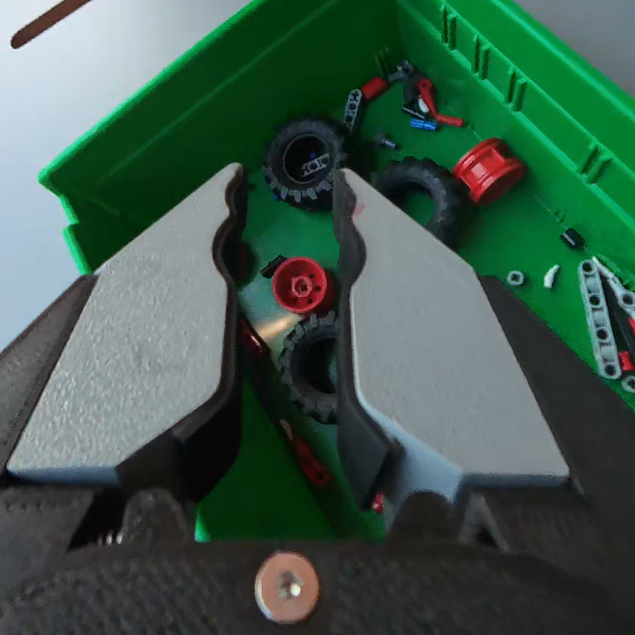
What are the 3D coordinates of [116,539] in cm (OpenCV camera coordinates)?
(-2.5, 2.6, 6.9)

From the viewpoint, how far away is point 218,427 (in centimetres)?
7.4

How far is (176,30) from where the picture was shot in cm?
35.6

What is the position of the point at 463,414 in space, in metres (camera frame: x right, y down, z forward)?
(0.019, 0.012, 0.075)

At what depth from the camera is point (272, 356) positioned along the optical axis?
304mm

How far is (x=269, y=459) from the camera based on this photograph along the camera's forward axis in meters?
0.268

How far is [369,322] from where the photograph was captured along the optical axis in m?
0.087

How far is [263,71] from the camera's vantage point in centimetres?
25.5

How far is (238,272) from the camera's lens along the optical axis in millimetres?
308

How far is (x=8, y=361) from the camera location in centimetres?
7.8

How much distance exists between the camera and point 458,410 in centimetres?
7.5

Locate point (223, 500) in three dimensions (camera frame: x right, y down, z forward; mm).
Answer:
(-37, 67, 215)
